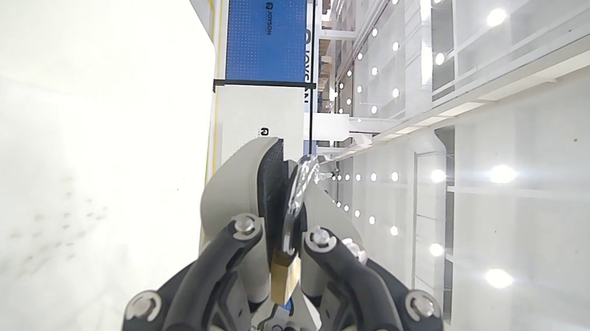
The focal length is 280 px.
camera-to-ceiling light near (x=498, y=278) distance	3.799 meters
